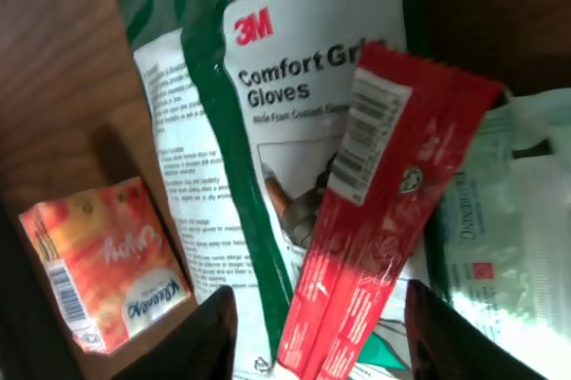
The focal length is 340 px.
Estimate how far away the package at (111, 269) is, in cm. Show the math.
True span ~ 7.3 cm
Edge pixels: (78, 193), (138, 332)
Span in the image = sqrt((138 - 78)**2 + (332 - 193)**2) = 151 px
Distance from the camera = focal length * true span / span in the image = 340 * 7.3 / 151 = 16.4 cm
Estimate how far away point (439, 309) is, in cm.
7.5
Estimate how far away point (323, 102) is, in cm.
10.0
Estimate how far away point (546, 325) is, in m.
0.091
